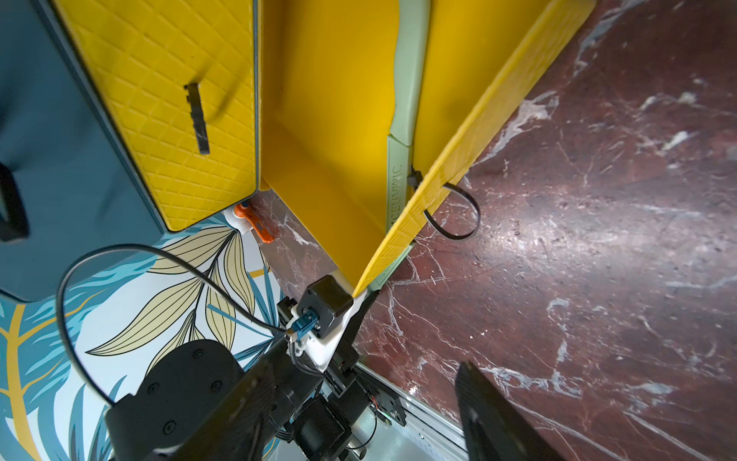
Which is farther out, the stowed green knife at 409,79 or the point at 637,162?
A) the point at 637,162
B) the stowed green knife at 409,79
B) the stowed green knife at 409,79
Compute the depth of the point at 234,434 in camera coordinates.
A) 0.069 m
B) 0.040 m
A) 0.069 m
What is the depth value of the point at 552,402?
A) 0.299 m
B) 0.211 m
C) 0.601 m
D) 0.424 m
B) 0.211 m
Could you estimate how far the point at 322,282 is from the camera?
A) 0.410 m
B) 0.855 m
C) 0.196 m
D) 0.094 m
C) 0.196 m
